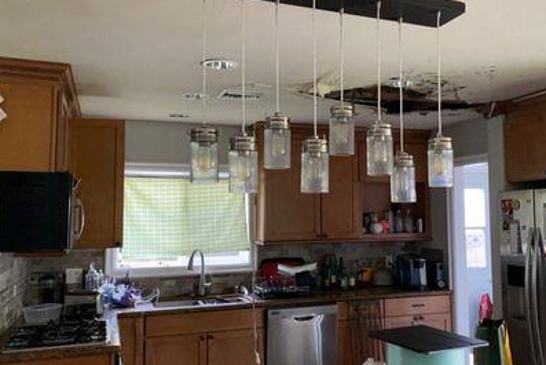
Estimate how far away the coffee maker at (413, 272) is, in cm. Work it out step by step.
Edges: (412, 254), (412, 289)
Actual size ≈ 31.7 cm
Size in pixels = 289 − 254 = 35 px
Focal length ≈ 500 px
Depth = focal length × actual size / size in pixels = 500 × 31.7 / 35 = 452.9 cm
